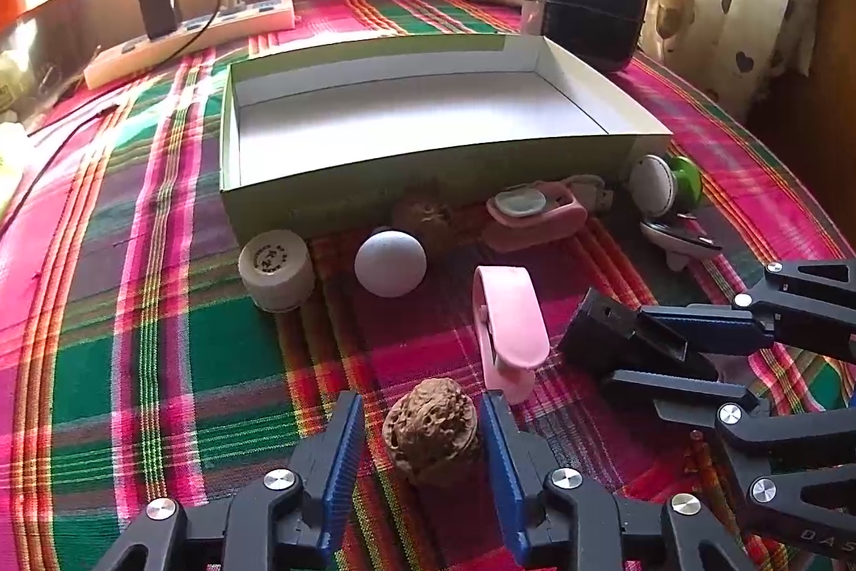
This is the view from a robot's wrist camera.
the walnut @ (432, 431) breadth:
2.8 cm
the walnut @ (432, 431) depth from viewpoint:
10.0 cm
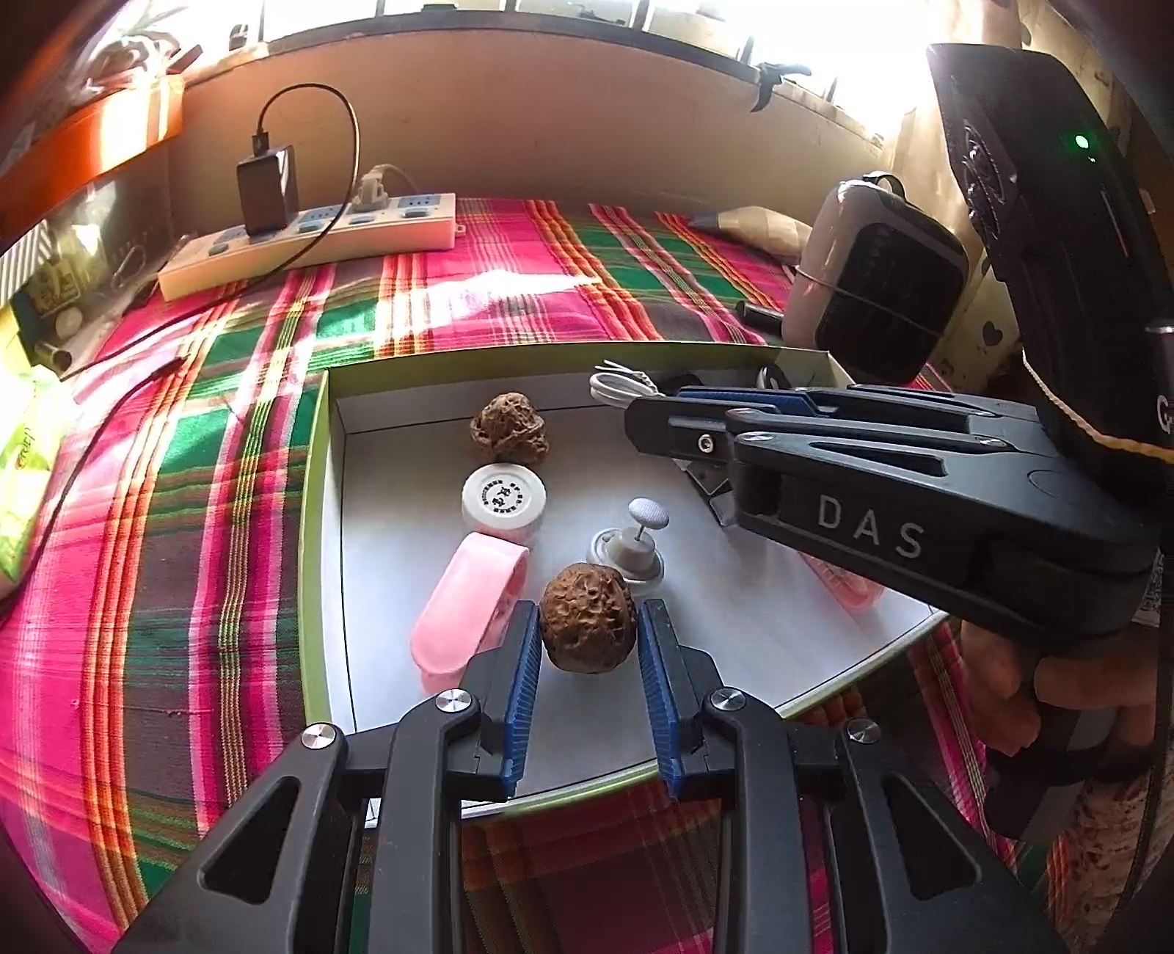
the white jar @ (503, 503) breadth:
2.7 cm
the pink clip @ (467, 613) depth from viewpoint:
10.9 cm
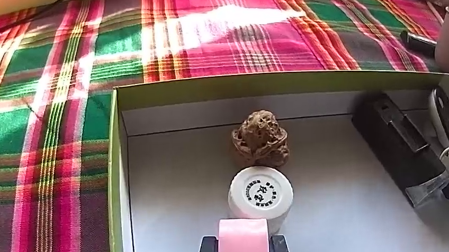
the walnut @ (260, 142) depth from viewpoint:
14.1 cm
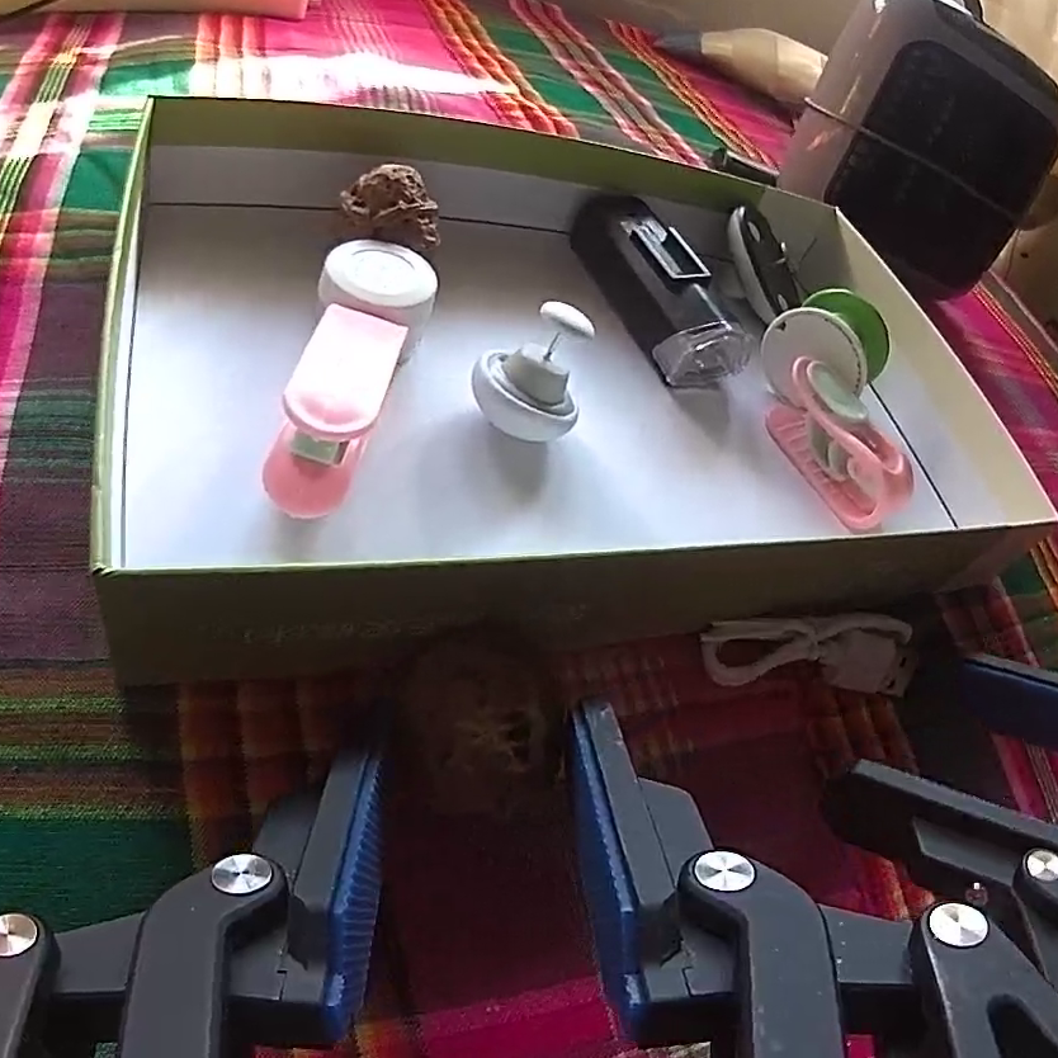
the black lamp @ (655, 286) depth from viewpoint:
20.8 cm
